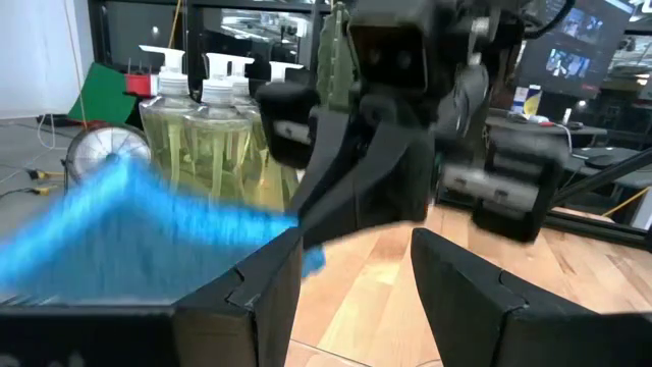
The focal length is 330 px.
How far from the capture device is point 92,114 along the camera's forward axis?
3580 mm

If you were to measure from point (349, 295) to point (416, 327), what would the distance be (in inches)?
3.32

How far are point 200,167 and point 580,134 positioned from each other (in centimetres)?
155.9

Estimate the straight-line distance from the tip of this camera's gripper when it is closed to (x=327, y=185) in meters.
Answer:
0.072

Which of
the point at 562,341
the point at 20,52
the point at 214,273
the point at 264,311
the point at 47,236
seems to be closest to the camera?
the point at 562,341

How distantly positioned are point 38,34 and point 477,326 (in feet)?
16.504

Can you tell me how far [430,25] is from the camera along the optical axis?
16.0cm

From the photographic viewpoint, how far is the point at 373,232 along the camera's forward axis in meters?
0.572

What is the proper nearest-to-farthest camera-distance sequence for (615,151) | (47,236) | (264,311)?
(264,311) < (47,236) < (615,151)

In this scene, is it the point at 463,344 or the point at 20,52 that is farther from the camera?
the point at 20,52

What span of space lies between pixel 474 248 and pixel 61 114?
4.856m

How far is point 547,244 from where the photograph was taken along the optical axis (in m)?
0.610

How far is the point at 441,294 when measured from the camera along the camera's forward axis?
0.272 ft

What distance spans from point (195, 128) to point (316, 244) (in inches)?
7.77

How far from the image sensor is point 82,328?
0.115 ft

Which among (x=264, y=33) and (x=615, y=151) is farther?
(x=264, y=33)

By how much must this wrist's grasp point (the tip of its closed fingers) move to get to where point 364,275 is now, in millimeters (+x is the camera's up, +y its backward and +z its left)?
(-100, -334, -37)

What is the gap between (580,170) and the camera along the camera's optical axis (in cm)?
100.8

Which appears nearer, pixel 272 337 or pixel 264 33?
pixel 272 337

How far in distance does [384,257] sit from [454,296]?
1.416ft

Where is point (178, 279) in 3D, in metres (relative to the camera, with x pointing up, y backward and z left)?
(-0.036, -0.126, 0.058)

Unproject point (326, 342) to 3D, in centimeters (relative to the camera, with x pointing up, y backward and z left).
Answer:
(-15.4, -32.7, 0.3)

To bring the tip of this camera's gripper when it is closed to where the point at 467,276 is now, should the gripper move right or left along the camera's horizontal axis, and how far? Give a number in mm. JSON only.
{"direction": "right", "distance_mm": 20}

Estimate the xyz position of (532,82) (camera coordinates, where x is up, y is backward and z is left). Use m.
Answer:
(0.400, -1.250, -0.777)

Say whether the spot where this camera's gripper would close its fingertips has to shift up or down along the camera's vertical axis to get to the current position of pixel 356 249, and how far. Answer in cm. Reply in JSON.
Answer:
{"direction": "down", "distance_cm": 7.7}

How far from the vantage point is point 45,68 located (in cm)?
366.4

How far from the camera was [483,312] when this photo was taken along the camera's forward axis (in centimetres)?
6.4
